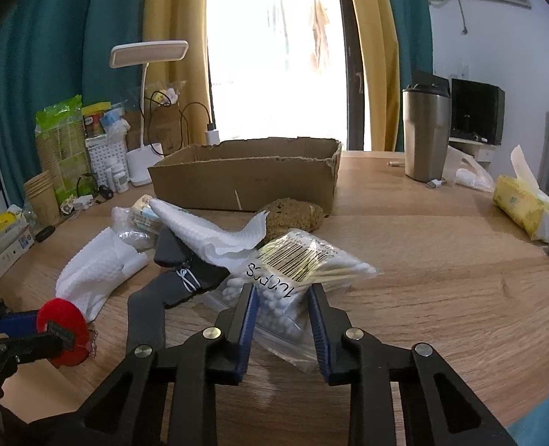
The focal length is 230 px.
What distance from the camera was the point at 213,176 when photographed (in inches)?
10.39

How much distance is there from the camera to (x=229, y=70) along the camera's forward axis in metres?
1.399

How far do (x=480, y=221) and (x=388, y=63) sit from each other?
3.112 ft

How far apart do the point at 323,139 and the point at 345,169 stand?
105mm

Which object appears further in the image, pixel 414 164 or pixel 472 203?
pixel 414 164

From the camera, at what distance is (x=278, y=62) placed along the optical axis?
4.453ft

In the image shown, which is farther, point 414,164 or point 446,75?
point 446,75

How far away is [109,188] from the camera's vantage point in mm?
430

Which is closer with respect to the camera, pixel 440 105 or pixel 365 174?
pixel 440 105

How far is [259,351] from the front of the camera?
0.124 m

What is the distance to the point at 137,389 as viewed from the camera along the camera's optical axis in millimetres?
47

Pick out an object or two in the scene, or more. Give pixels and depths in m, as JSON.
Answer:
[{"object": "wooden table", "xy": [436, 269], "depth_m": 0.161}, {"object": "cardboard box", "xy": [247, 178], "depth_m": 0.253}]

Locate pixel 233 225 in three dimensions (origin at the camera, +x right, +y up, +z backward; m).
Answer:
(-0.047, -0.003, -0.263)

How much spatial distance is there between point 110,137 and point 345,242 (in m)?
0.552

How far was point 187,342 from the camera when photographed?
72mm

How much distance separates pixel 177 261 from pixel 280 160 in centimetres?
14.0

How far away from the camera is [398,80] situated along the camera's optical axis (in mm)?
808

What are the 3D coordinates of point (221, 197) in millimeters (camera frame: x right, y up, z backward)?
(-66, 32, -283)
